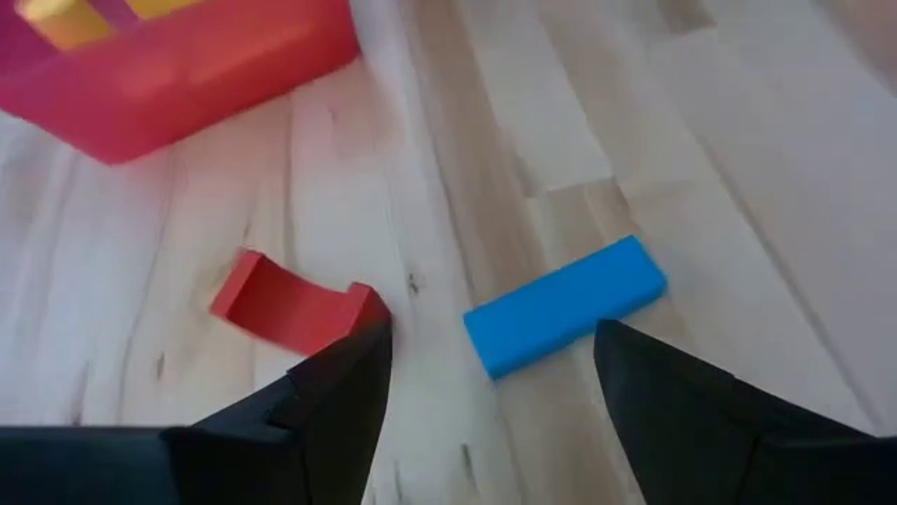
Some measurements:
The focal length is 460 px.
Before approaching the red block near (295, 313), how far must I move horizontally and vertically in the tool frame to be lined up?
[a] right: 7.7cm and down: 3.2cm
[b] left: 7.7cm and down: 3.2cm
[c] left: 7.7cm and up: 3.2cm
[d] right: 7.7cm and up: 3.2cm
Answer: [b] left: 7.7cm and down: 3.2cm
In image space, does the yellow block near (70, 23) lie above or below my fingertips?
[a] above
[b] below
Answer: [a] above
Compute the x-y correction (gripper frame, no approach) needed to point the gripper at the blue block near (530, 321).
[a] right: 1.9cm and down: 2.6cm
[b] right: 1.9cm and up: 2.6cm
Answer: [a] right: 1.9cm and down: 2.6cm
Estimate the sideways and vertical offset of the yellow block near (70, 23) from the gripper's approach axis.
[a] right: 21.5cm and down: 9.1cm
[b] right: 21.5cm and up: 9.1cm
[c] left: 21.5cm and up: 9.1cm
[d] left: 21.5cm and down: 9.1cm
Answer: [c] left: 21.5cm and up: 9.1cm
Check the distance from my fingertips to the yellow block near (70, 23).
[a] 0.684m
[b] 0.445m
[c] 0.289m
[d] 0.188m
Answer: [c] 0.289m
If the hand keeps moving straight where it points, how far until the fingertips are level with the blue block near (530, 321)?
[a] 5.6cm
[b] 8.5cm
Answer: [a] 5.6cm
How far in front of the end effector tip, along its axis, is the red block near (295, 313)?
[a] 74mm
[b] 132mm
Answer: [a] 74mm
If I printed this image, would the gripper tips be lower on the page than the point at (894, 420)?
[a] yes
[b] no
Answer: [b] no
